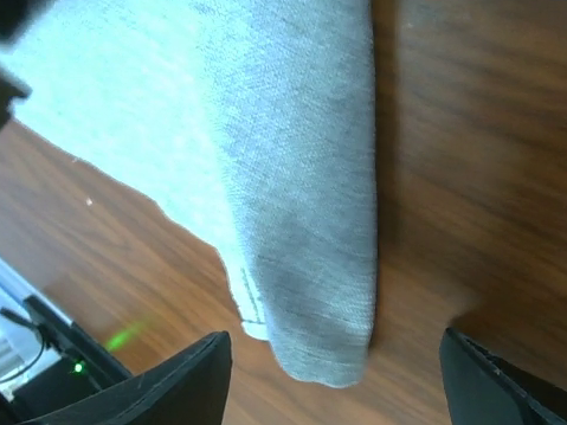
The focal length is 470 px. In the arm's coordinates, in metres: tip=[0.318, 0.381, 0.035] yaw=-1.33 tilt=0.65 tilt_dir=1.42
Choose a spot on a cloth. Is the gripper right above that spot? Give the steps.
Cloth: at (224, 103)
Where the gripper would land: (357, 318)
Offset right in the image ≈ -0.036 m
Offset up in the image ≈ 0.068 m
Image right, in the arm's axes = (cos(yaw), sin(yaw)) = (cos(-1.33), sin(-1.33)) = (0.238, -0.971)
Image up, in the arm's axes = (-sin(yaw), cos(yaw)) = (0.971, 0.238)
Move = offset right · image right + offset up · image up = -0.036 · (0.238, -0.971) + 0.068 · (0.971, 0.238) = (0.057, 0.051) m
New position = tip + move = (0.318, 0.381) + (0.057, 0.051) = (0.375, 0.432) m
Distance to move = √(0.057² + 0.051²) = 0.076 m
Lined up (within 0.02 m)? 0.076 ≥ 0.02, so no
